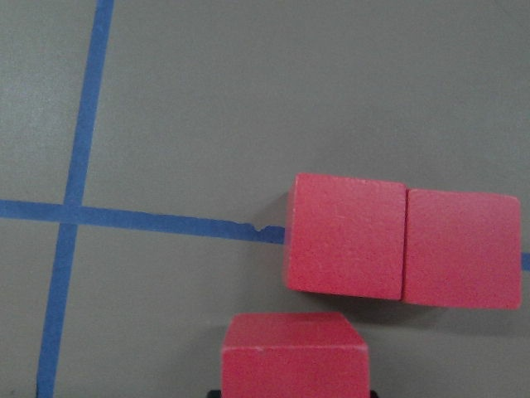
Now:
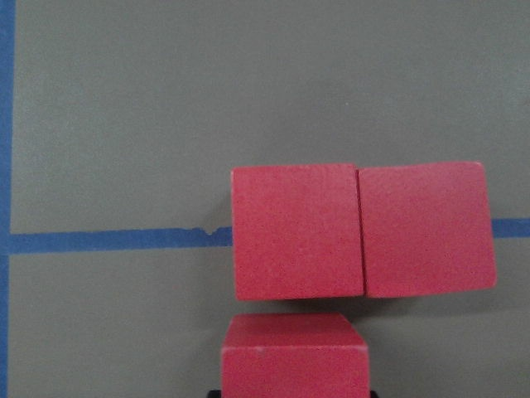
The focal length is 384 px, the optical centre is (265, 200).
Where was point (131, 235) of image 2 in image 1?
[188, 221]
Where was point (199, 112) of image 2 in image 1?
[263, 120]
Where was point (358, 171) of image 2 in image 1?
[408, 190]
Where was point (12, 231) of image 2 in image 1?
[83, 204]
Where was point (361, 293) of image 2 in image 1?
[398, 298]
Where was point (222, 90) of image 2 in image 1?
[285, 104]
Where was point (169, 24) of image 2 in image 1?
[246, 39]
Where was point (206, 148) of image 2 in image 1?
[265, 153]
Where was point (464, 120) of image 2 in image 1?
[501, 159]
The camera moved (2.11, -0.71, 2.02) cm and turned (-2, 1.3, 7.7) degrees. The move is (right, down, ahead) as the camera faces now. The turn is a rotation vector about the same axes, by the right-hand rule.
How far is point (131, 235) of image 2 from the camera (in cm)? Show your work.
In image 1: (188, 221)
Lens distortion: small
Corrected for the turn = (188, 221) rotated by (2, -1.3, -7.7) degrees = (182, 218)
Parallax in x = 182 - 131 = 51 px
Pixels from centre = 182 - 265 = -83 px
Depth = (focal length · move right - pixels from centre · move ahead) / parallax = (384 · 2.11 - (-83) · 2.02) / 51 = (810.24 - (-167.66)) / 51 = 977.9 / 51 = 19.2 cm
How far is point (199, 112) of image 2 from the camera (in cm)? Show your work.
In image 1: (263, 120)
Lens distortion: small
Corrected for the turn = (263, 120) rotated by (2, -1.3, -7.7) degrees = (243, 107)
Parallax in x = 243 - 199 = 44 px
Pixels from centre = 243 - 265 = -22 px
Depth = (focal length · move right - pixels from centre · move ahead) / parallax = (384 · 2.11 - (-22) · 2.02) / 44 = (810.24 - (-44.44)) / 44 = 854.68 / 44 = 19.4 cm
